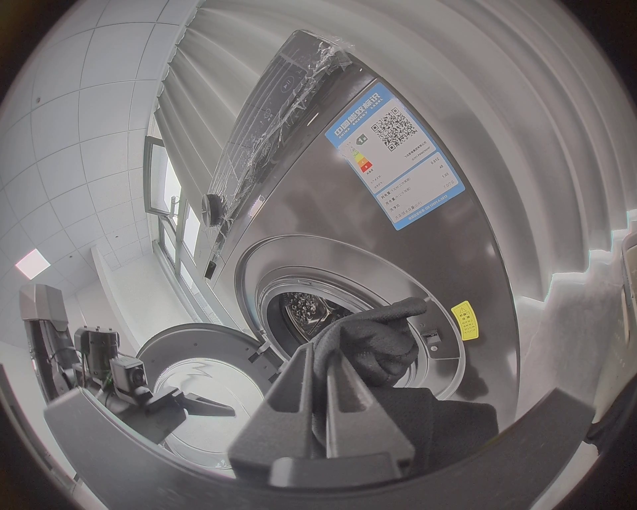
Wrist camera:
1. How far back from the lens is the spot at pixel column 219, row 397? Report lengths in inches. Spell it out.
Eleven inches
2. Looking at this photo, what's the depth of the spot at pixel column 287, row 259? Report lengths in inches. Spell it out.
Nine inches
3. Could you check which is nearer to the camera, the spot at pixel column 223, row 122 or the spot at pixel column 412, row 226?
The spot at pixel column 412, row 226
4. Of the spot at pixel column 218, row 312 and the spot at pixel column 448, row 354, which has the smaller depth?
The spot at pixel column 448, row 354
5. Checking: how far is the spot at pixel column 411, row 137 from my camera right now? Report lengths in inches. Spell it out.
Four inches
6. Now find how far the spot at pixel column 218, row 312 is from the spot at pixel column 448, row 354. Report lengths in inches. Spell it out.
One hundred seven inches
